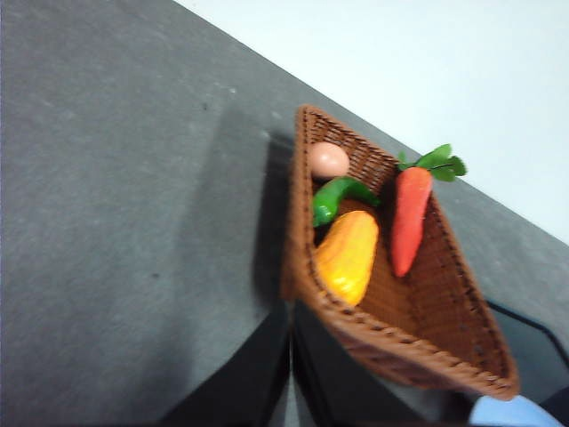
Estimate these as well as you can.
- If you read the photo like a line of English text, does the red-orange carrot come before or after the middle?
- After
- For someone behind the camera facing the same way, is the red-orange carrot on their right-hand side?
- Yes
